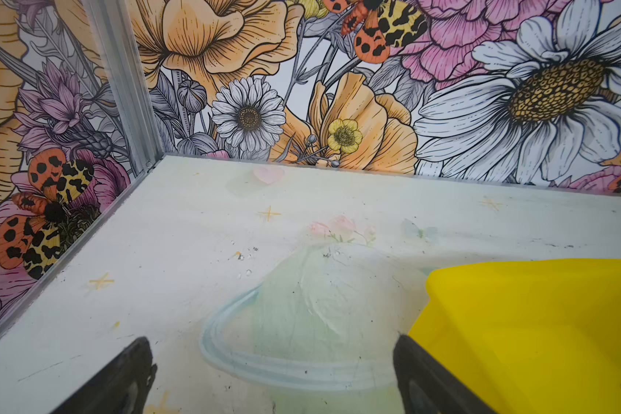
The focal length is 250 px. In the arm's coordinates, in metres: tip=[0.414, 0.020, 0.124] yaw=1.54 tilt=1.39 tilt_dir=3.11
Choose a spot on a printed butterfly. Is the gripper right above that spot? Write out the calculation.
Printed butterfly: pixel (27, 237)
Going straight down, the gripper lands: below the image
Offset right in the image ≈ -0.274 m
Offset up in the image ≈ 0.167 m
Image right, in the arm's axes = (cos(yaw), sin(yaw)) = (cos(1.54), sin(1.54)) = (0.031, 1.000)
Image up, in the arm's axes = (-sin(yaw), cos(yaw)) = (-1.000, 0.031)
Move = offset right × image right + offset up × image up = -0.274 × (0.031, 1.000) + 0.167 × (-1.000, 0.031) = (-0.175, -0.269) m
Target = tip + move = (0.414, 0.020) + (-0.175, -0.269) = (0.239, -0.249) m
Length of the move = √((-0.175)² + (-0.269)²) = 0.321 m
Lined up (within 0.02 m)? 0.321 ≥ 0.02, so no
